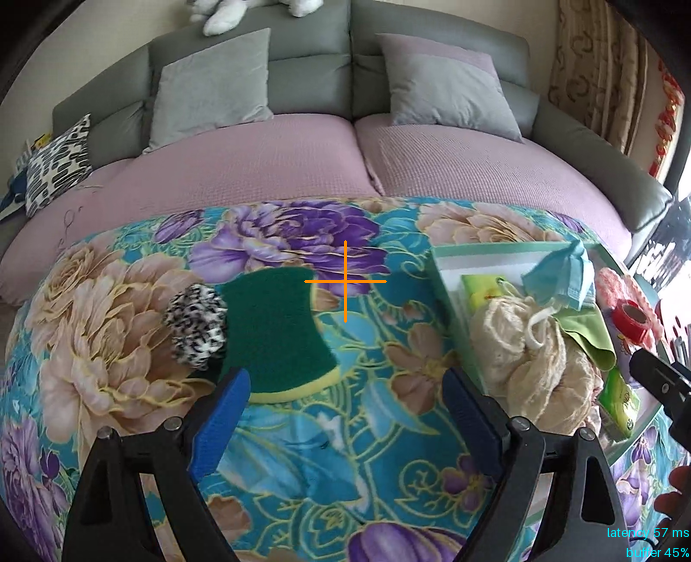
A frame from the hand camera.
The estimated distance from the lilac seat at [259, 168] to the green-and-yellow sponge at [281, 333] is 32.8 cm.
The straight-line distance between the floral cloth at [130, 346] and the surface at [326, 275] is 19.8 cm.
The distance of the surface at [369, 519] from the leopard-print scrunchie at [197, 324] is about 16.8 cm.
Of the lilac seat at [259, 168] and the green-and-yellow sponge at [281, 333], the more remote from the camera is the lilac seat.
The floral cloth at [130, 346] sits 18.1 cm from the camera.
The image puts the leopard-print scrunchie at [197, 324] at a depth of 15.8 cm.
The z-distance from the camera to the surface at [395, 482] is 13.4 cm.
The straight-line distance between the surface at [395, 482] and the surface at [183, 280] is 25.4 cm.
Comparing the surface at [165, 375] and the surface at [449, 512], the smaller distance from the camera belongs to the surface at [449, 512].
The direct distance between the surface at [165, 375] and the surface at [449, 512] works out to 22.9 cm.
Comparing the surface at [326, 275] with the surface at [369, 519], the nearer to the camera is the surface at [369, 519].
